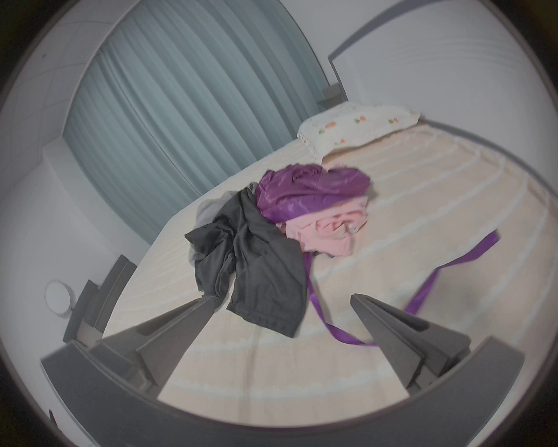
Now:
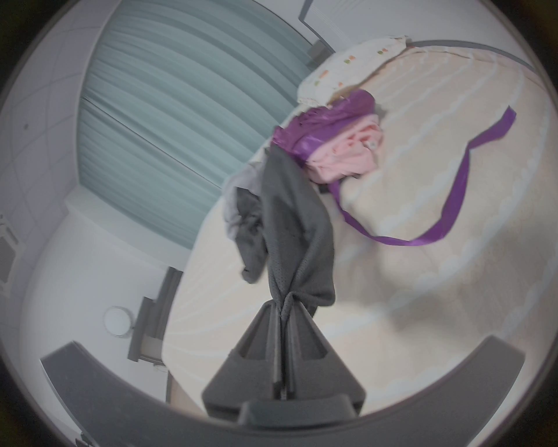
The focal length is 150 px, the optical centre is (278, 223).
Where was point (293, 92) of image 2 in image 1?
[295, 123]
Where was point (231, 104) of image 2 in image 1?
[233, 113]
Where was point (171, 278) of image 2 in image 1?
[121, 268]
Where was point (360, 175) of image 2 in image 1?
[334, 256]
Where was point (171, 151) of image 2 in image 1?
[160, 138]
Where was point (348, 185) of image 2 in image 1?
[320, 261]
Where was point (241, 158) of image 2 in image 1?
[226, 170]
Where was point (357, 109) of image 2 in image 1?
[351, 192]
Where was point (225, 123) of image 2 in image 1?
[221, 130]
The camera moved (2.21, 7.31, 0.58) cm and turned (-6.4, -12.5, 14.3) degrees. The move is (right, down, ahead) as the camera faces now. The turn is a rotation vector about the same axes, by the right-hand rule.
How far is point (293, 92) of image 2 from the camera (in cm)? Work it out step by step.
Same point in image 1: (295, 123)
Lens distortion: too large to triangulate
Depth ~ 105.3 cm
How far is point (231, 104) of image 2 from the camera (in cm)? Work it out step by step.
Same point in image 1: (233, 113)
Lens distortion: too large to triangulate
Depth ~ 109.8 cm
